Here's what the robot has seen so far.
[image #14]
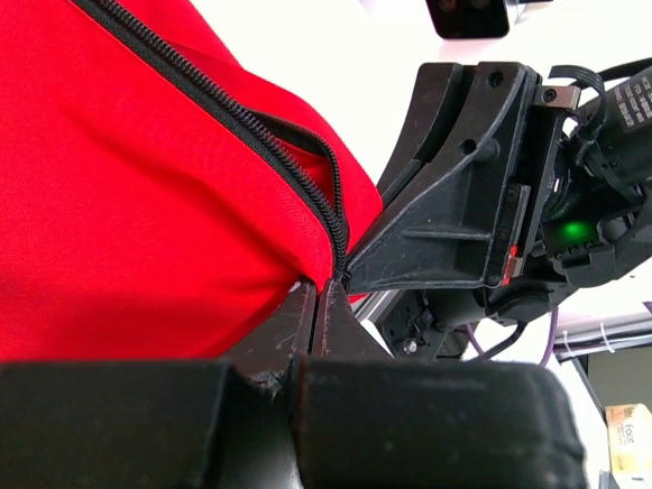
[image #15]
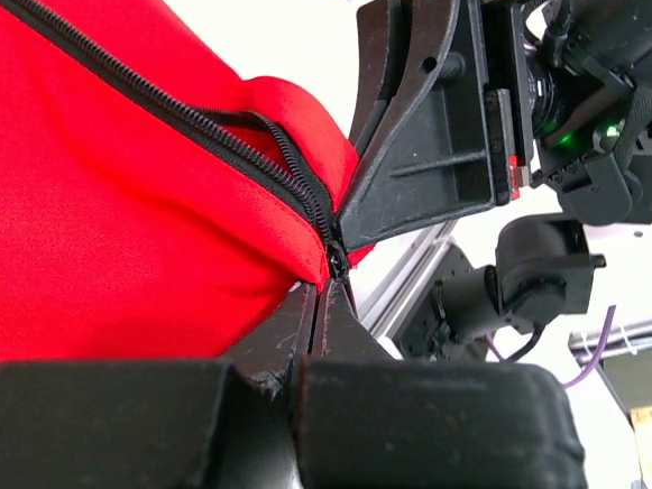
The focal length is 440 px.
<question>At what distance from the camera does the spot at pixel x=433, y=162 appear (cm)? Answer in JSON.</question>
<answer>{"estimate_cm": 18.1}</answer>
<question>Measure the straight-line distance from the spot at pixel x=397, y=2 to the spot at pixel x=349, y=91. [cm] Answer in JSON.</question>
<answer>{"estimate_cm": 32.0}</answer>
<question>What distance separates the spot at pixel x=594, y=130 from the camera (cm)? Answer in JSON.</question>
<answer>{"estimate_cm": 25.1}</answer>
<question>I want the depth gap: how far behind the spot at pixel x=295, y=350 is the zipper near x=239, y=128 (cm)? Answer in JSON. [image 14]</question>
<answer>{"estimate_cm": 4.4}</answer>
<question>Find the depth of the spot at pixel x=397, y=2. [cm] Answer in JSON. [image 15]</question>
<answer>{"estimate_cm": 19.8}</answer>
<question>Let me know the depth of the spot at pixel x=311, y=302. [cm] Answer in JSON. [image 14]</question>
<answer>{"estimate_cm": 12.3}</answer>
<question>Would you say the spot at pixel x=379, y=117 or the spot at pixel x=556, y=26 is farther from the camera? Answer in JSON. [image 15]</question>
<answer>{"estimate": "spot at pixel x=556, y=26"}</answer>
